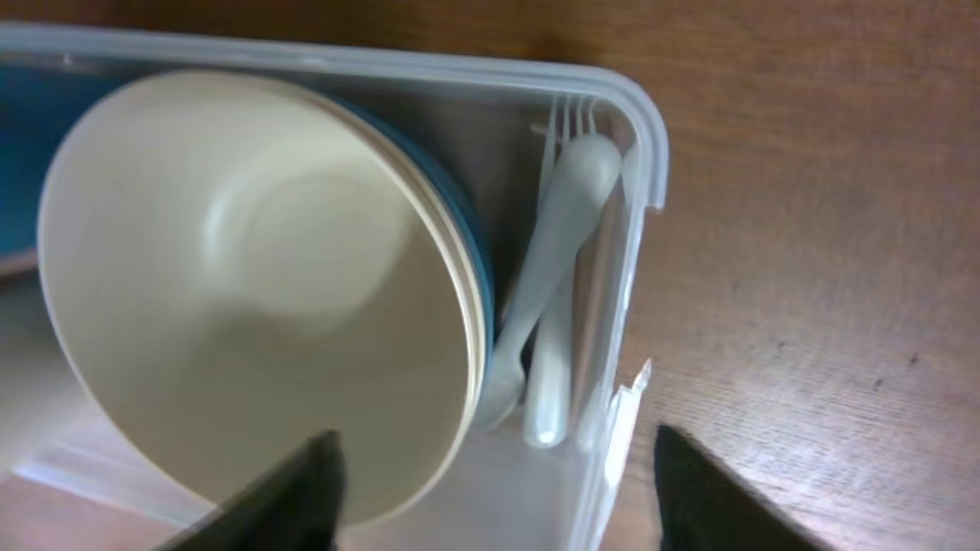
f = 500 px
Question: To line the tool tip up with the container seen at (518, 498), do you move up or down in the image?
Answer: Down.

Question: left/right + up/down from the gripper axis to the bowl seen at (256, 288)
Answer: 11.0 cm to the left; 3.3 cm down.

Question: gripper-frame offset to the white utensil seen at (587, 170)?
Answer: 3.7 cm to the right; 2.9 cm up; 11.2 cm forward.

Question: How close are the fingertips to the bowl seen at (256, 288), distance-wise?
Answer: 18.1 cm.

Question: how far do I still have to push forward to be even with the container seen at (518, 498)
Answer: 13.3 cm.

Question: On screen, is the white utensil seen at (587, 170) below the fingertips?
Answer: No.

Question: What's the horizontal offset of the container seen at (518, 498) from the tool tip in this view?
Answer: 1.8 cm to the right.

